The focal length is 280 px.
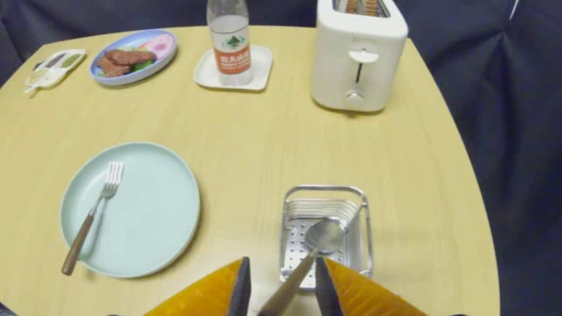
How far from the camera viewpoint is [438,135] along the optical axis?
394 millimetres

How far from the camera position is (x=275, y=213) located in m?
0.33

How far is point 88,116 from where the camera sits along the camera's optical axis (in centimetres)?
44.6

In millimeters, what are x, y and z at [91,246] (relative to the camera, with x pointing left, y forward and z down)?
(245, 288, 135)

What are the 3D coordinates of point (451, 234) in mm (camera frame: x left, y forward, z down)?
(-209, 293, 113)

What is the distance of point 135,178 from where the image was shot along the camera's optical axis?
359mm

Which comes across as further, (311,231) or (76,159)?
(76,159)

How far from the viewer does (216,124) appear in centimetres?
42.9

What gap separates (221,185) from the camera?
1.182 feet

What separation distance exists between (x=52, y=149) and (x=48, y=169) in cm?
5.4

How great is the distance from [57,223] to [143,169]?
175 millimetres

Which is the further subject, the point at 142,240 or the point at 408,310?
the point at 142,240

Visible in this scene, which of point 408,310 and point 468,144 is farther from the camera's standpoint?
point 468,144

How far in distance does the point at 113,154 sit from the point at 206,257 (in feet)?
0.71

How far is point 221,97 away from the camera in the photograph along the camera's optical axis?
46.7cm

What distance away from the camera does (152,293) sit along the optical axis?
0.854 ft

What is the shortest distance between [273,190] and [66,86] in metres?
0.57

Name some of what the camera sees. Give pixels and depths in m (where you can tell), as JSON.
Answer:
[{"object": "fork", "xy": [92, 218], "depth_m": 0.299}, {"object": "pale green plate", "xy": [152, 217], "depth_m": 0.322}, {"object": "spoon", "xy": [290, 285]}, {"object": "small dish", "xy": [54, 69], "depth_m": 0.523}, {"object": "wire cutlery holder", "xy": [361, 224]}, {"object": "white toaster", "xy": [356, 48], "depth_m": 0.322}]
